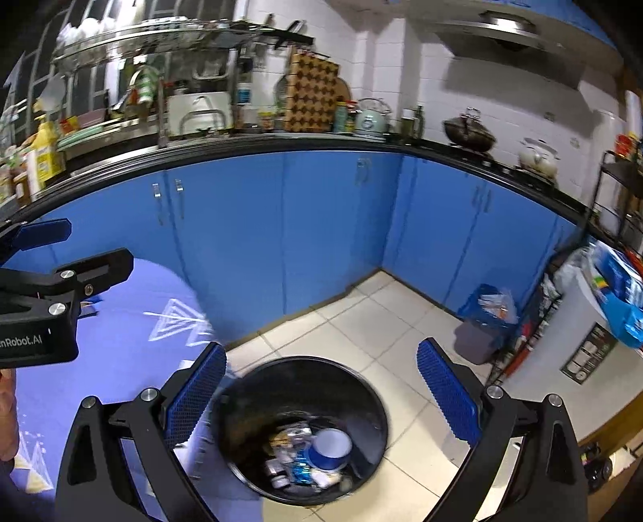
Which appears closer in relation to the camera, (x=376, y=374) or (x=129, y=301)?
(x=129, y=301)

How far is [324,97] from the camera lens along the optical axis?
1.058 m

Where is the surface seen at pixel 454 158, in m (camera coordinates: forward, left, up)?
(0.949, -0.628, 0.544)

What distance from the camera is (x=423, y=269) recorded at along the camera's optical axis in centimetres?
126.9

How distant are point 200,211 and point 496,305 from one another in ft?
3.708

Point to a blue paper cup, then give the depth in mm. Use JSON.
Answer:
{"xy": [330, 448], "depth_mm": 359}

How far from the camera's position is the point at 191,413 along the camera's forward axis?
71 mm

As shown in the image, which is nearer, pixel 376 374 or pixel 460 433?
pixel 460 433

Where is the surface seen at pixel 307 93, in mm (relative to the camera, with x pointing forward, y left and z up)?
(974, 68, 883)

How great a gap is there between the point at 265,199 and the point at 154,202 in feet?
1.118

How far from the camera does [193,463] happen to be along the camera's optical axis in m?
0.150

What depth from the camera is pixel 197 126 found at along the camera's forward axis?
807mm

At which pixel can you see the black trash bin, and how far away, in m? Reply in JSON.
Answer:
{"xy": [363, 387], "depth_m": 0.317}

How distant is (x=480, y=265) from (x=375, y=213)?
0.577 meters

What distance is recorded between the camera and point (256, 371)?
0.316m

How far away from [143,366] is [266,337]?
818 millimetres

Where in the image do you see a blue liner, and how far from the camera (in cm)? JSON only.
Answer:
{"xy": [484, 325], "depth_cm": 83.9}

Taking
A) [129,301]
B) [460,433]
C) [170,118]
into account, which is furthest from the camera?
[170,118]

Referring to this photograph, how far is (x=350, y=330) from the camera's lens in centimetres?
110.4

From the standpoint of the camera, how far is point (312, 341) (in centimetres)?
103.2
